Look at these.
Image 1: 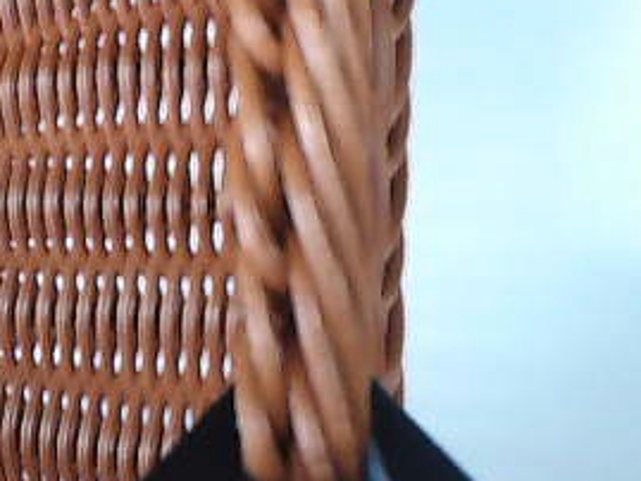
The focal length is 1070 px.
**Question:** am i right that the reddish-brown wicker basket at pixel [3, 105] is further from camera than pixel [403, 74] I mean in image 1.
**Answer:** Yes.

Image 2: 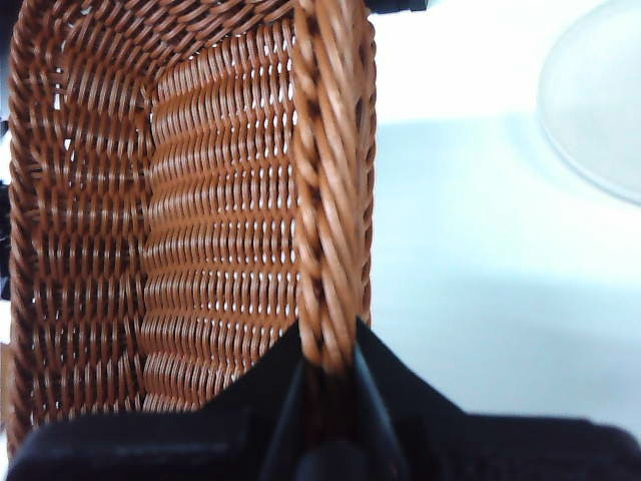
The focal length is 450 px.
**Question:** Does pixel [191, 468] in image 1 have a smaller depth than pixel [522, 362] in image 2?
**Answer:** Yes.

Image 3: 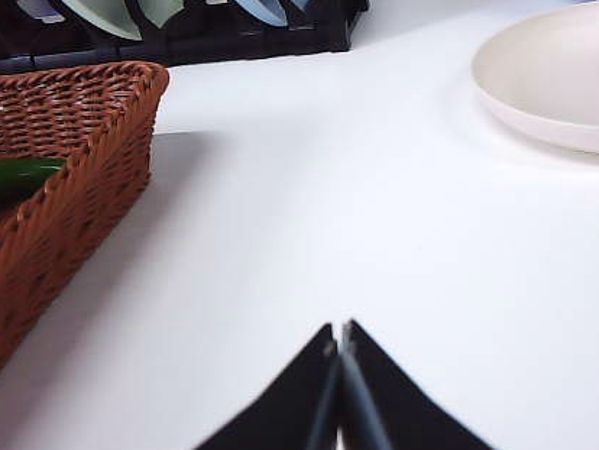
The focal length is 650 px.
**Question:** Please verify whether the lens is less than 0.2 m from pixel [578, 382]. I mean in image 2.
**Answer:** No.

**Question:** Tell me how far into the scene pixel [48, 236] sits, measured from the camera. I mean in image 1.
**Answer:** About 0.214 m.

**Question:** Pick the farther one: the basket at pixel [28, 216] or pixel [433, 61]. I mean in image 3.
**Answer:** Pixel [433, 61].

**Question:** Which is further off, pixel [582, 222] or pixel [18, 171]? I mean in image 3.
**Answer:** Pixel [18, 171].

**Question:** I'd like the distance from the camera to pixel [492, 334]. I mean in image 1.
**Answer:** About 0.341 m.

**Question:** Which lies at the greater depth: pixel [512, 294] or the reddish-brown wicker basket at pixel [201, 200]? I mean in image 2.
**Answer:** Pixel [512, 294].

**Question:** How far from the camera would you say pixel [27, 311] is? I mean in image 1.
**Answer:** About 0.216 m.

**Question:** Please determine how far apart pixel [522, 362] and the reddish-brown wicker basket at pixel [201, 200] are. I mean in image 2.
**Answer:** About 0.229 m.

